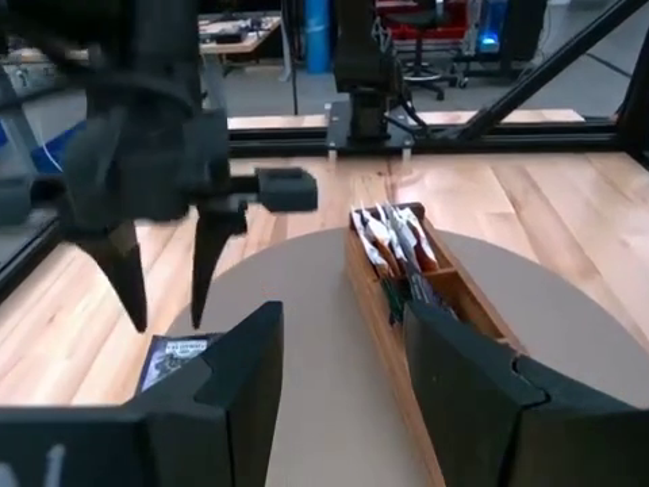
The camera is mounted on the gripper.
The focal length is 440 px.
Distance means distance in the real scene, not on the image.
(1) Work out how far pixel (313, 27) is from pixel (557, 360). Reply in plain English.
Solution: It comes to 369.0 cm.
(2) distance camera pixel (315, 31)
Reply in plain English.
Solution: Roughly 354.4 cm.
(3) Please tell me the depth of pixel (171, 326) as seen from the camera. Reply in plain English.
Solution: Its depth is about 37.6 cm.
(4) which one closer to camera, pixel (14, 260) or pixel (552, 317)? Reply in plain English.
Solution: Pixel (552, 317).
